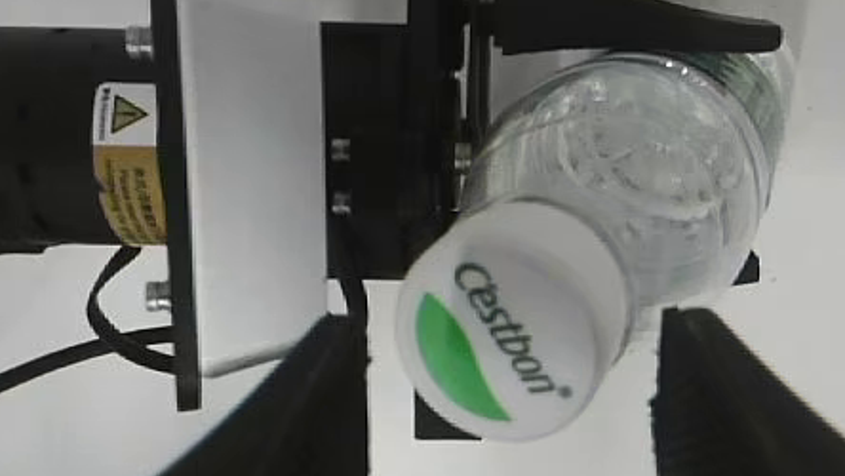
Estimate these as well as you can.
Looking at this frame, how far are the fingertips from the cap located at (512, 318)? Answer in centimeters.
It measures 0.8 cm.

